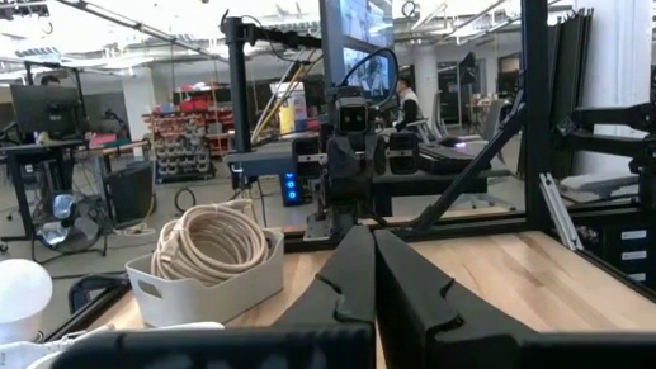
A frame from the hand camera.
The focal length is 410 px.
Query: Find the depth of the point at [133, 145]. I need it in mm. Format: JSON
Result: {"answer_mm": 2291}
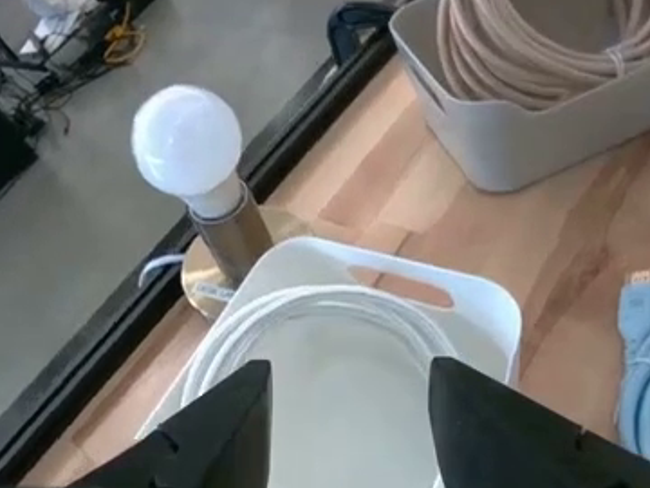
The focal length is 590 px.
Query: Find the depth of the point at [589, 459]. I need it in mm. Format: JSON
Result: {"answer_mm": 66}
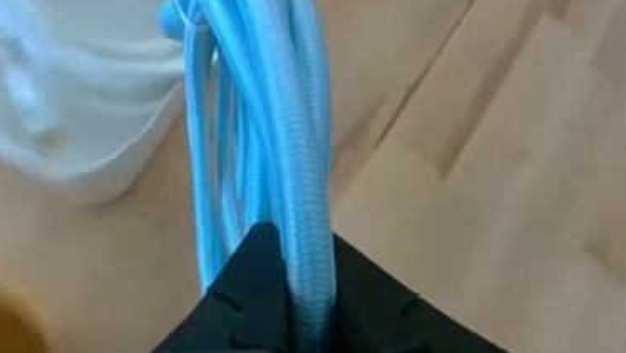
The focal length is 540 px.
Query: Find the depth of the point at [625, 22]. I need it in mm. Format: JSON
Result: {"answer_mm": 406}
